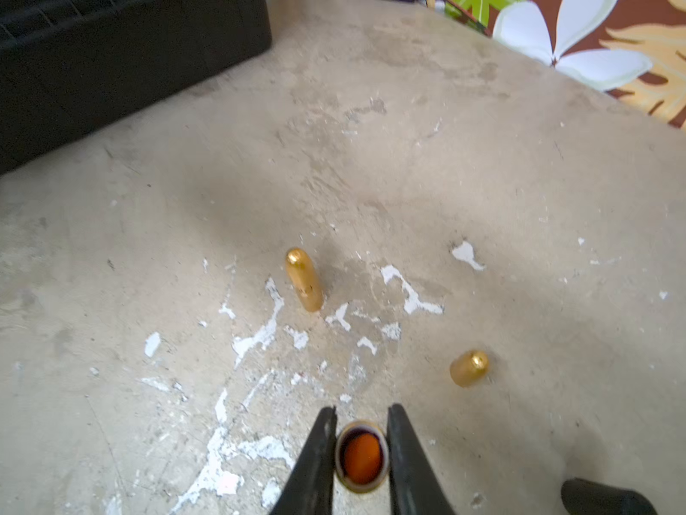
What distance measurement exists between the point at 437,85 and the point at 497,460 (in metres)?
0.40

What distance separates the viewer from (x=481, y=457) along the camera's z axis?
0.19m

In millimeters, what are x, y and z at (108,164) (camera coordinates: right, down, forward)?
(-268, -100, 346)

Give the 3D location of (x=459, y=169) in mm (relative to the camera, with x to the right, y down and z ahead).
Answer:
(130, -91, 313)

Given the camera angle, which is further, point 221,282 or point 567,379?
point 221,282

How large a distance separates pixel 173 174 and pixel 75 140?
0.480 feet

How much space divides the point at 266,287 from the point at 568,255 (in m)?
0.28

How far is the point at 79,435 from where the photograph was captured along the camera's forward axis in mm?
212

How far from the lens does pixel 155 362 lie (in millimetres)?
233

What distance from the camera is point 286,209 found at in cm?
29.9

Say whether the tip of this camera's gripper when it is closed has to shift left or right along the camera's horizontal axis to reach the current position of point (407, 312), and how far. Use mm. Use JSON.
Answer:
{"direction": "right", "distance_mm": 49}

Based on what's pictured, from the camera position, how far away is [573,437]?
0.19m

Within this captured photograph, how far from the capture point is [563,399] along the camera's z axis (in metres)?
0.20

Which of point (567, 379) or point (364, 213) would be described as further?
point (364, 213)

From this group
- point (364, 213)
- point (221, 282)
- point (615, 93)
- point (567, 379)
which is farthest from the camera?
point (615, 93)

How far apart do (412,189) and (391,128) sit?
0.310 feet

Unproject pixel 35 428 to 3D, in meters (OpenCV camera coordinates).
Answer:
(-0.217, 0.112, 0.216)

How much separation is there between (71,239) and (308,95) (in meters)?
0.30

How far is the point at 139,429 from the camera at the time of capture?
0.21 meters

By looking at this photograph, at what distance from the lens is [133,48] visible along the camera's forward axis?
0.34 m

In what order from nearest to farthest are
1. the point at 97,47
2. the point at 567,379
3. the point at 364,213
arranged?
the point at 567,379 → the point at 364,213 → the point at 97,47

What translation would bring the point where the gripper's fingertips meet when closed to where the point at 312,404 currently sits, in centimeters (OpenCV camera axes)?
(-2.7, 4.8, 11.5)

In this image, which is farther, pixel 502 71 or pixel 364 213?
pixel 502 71

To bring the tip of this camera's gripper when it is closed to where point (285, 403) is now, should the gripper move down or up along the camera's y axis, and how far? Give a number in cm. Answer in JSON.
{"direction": "down", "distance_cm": 4.8}

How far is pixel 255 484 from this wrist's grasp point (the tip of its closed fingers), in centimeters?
14.3

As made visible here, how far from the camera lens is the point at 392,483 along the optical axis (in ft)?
0.26

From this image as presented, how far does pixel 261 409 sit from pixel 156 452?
0.07 metres
